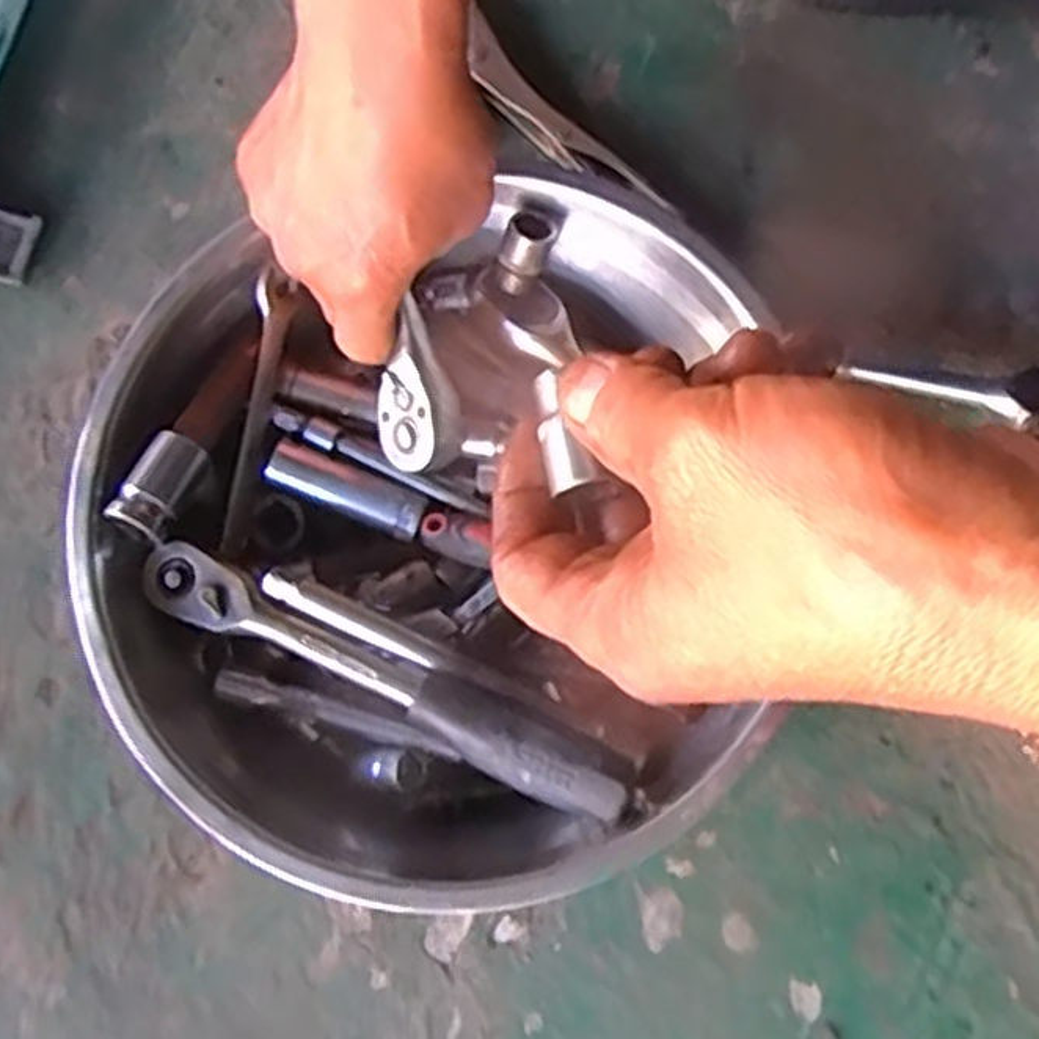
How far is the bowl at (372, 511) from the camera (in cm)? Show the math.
Edge pixels: (511, 159), (506, 911)
Real span: about 29.7 cm
Span in the image = sqrt((511 - 506)^2 + (911 - 159)^2) = 752 px
Focal length: about 1090 px
Distance from the camera = focal length * real span / span in the image = 1090 * 29.7 / 752 = 43.0 cm
